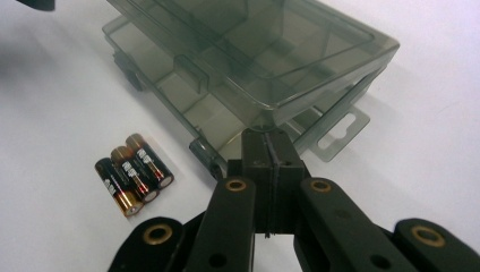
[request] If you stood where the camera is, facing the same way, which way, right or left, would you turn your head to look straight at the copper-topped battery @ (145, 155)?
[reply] left
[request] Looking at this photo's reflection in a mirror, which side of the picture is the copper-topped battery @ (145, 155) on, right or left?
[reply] right
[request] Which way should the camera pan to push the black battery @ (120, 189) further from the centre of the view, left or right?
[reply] right
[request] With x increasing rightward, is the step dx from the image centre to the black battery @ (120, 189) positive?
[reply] no
